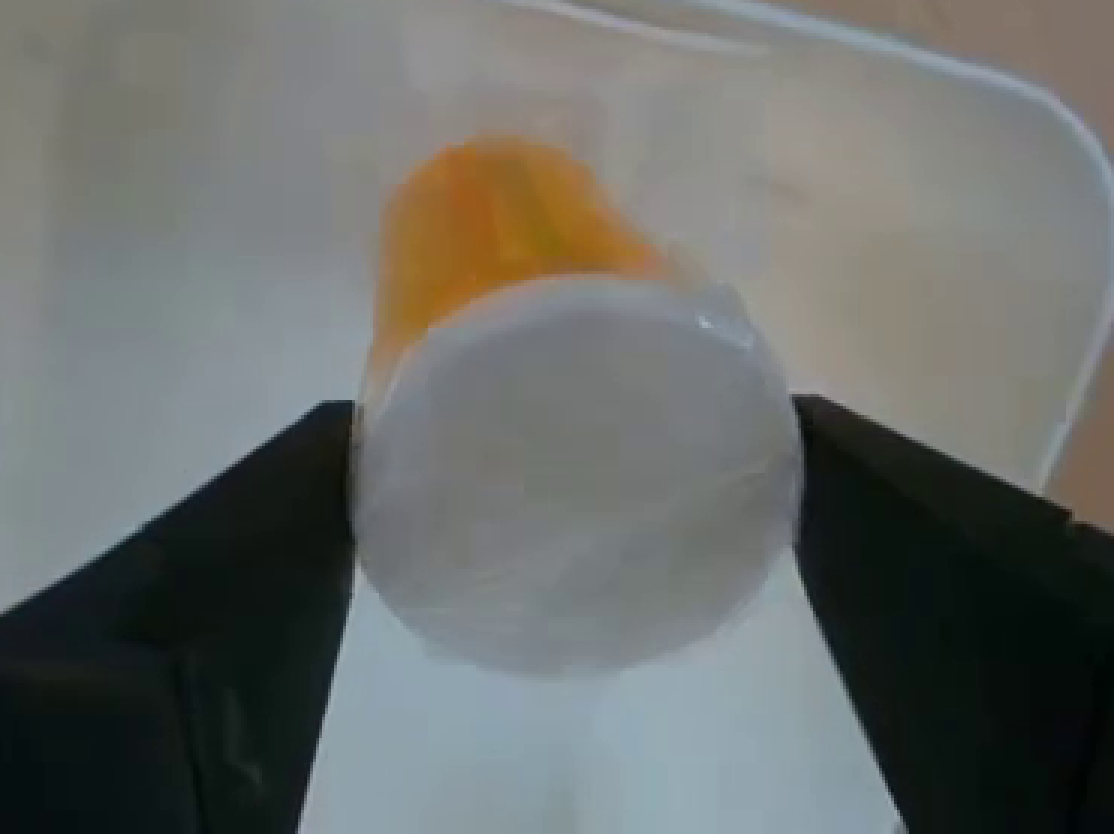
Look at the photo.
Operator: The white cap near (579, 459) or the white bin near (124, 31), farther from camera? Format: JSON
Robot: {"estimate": "white bin"}
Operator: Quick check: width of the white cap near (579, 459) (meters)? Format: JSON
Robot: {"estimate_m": 0.043}
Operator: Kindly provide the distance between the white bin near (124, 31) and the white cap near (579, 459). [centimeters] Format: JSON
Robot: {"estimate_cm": 11.3}
